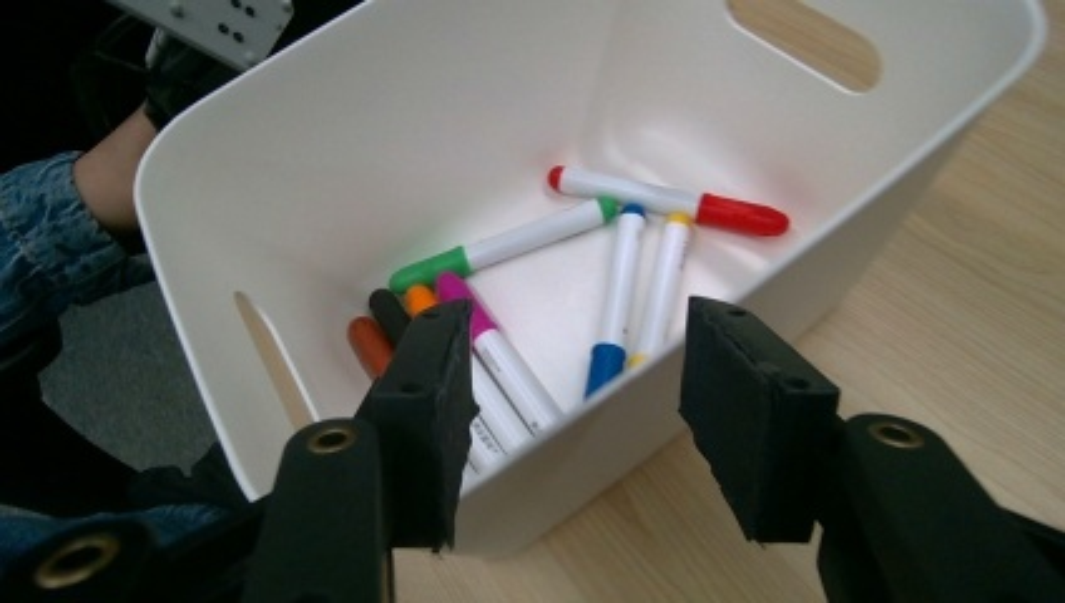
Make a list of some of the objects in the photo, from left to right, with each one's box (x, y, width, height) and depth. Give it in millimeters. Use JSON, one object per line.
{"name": "white plastic bin", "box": [138, 0, 907, 555], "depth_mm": 253}
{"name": "orange marker", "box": [347, 317, 47, 62], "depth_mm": 282}
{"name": "green marker", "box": [389, 196, 231, 98], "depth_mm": 301}
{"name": "orange marker", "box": [404, 284, 33, 33], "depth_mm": 290}
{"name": "purple marker", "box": [437, 271, 126, 164], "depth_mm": 258}
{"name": "red marker", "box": [548, 166, 241, 70], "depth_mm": 290}
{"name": "blue marker", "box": [585, 204, 61, 193], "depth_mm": 260}
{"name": "yellow marker", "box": [628, 214, 65, 153], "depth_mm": 286}

